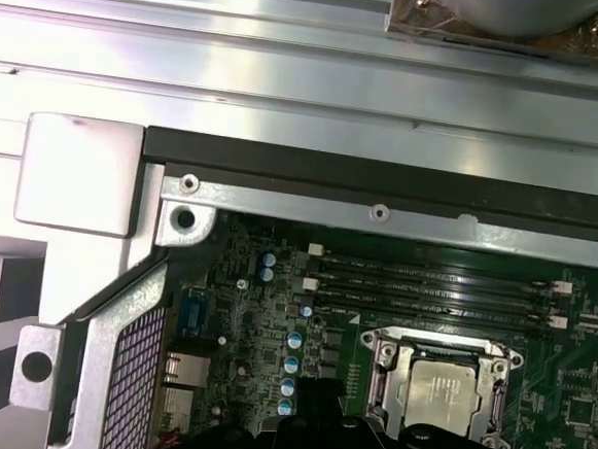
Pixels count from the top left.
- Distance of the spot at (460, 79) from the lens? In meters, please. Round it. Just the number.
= 0.29
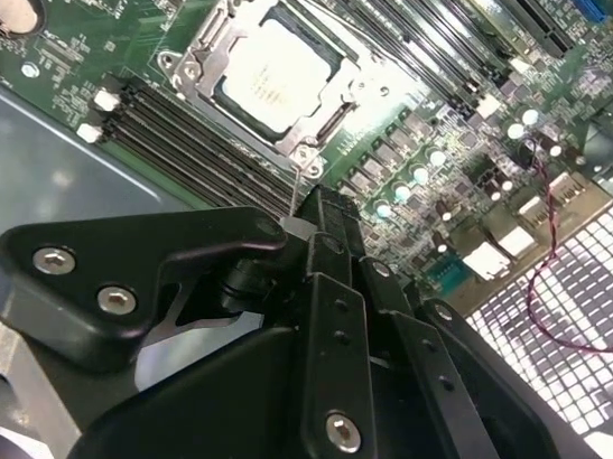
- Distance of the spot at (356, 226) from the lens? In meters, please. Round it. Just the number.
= 0.15
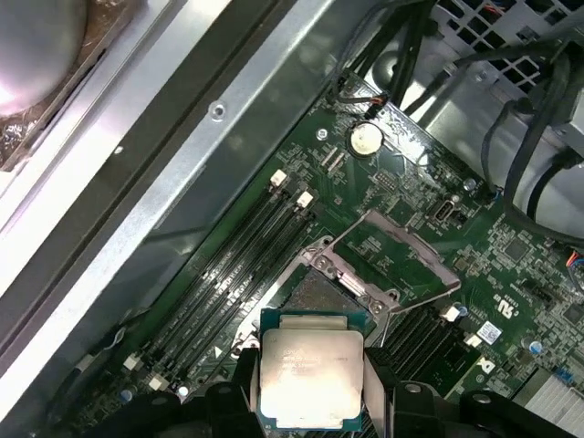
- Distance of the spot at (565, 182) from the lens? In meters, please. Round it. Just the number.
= 0.24
